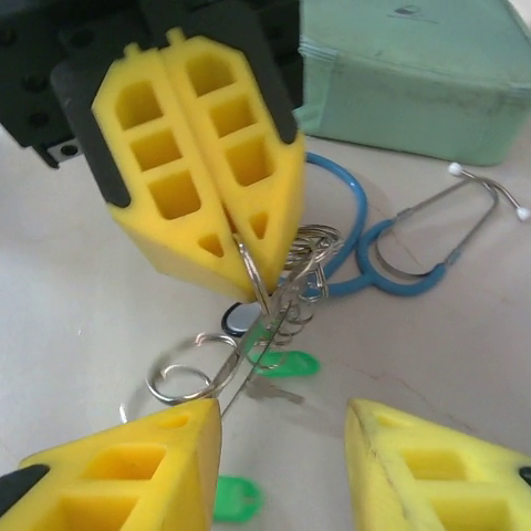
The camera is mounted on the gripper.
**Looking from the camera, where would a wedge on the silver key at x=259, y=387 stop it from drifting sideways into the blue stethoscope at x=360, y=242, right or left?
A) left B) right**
B

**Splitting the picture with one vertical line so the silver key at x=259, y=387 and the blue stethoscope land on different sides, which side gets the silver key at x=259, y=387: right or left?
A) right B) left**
B

